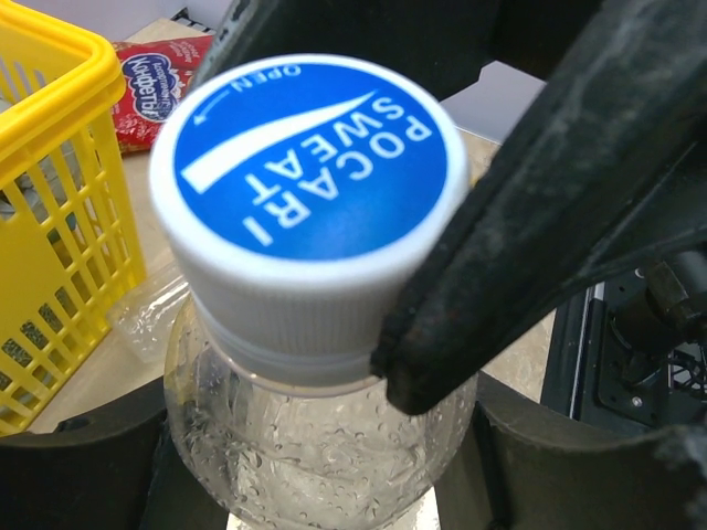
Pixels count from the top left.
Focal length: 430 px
<question>Any idea how wide the blue-faced white cap is?</question>
<answer>1.3 inches</answer>
<question>Please tell me the depth of the blue-faced white cap as seen from the camera.</question>
<answer>1.9 inches</answer>
